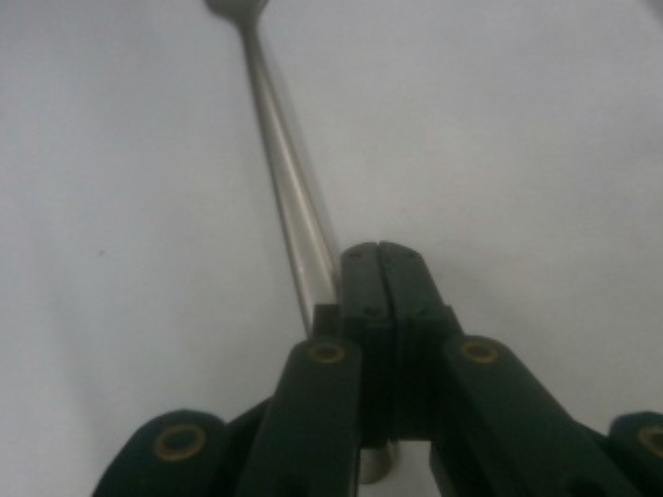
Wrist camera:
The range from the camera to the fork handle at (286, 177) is 12 cm.
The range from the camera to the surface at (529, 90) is 12 cm.
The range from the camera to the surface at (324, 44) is 13 cm.
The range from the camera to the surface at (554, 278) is 11 cm.
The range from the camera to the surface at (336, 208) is 12 cm.
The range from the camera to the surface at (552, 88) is 12 cm.
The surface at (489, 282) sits 11 cm from the camera.
